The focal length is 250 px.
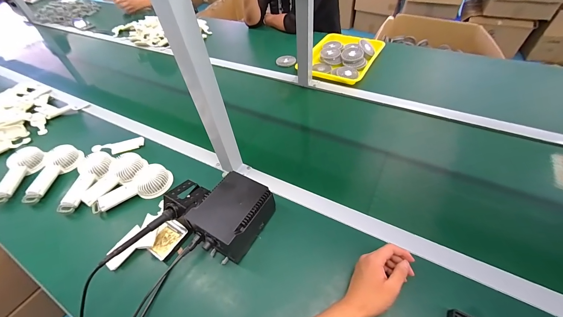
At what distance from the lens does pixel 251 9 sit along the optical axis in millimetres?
1135

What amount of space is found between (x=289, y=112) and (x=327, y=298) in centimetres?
69.7

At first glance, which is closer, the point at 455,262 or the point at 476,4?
the point at 455,262

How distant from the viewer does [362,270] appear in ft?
1.339

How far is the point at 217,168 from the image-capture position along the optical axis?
2.160 ft

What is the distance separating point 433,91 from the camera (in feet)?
6.274

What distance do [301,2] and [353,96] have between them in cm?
32.8

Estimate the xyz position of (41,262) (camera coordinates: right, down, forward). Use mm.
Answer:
(-508, 220, 520)

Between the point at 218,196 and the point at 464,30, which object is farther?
the point at 464,30

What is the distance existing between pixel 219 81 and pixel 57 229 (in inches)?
26.39

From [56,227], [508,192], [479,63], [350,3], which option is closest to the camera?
[56,227]

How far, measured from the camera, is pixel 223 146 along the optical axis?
1.841 feet

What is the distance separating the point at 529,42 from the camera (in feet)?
5.794

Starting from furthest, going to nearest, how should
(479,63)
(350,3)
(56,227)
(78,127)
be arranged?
(350,3) → (479,63) → (78,127) → (56,227)

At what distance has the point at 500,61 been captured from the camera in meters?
1.314

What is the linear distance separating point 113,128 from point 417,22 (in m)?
1.547

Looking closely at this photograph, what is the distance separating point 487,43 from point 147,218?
155.5cm

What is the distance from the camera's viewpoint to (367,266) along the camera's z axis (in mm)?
403

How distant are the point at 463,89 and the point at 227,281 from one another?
6.512 feet

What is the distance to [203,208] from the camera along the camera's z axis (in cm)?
47.2

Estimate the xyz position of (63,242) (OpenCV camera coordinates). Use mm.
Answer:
(-490, 190, 554)

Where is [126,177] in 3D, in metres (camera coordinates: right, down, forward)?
(-0.403, 0.048, 0.639)
